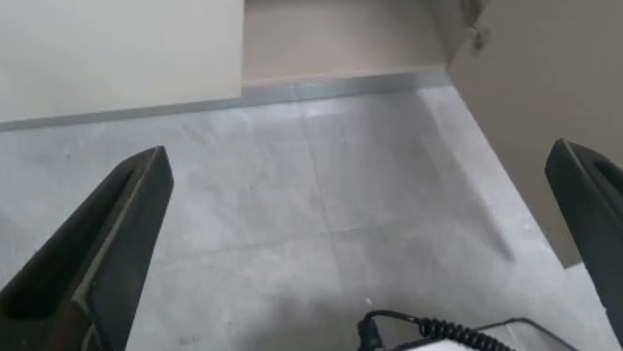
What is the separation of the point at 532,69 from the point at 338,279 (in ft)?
1.46

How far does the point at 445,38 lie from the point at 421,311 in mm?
477

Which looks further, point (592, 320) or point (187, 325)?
point (592, 320)

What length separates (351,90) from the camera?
983mm

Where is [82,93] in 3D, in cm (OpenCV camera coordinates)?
(-33.0, -11.8, 74.4)

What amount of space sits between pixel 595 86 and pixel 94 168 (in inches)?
29.93

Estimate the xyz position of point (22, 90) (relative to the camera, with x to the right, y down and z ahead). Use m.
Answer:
(-0.395, -0.117, 0.708)

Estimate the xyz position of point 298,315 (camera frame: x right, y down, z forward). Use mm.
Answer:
(-21, 227, 825)

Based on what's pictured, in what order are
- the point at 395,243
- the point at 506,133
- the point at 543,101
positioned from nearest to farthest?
the point at 543,101 → the point at 506,133 → the point at 395,243

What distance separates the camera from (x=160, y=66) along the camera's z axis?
28.82 inches

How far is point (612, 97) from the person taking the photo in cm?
60.0

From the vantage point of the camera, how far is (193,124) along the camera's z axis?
0.92m

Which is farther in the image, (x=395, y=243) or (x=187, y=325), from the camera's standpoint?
(x=395, y=243)

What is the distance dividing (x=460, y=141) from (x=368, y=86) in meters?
0.21

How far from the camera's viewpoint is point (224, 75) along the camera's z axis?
78.6cm

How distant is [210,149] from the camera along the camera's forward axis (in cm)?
91.2

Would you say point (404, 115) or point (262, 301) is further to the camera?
point (404, 115)

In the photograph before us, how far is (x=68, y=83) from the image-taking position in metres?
0.72

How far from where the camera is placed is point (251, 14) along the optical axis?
2.850 feet

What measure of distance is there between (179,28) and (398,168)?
474 millimetres

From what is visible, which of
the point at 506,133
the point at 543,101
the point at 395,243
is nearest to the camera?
the point at 543,101

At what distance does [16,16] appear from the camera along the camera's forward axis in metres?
0.59

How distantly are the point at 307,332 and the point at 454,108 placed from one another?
1.742ft
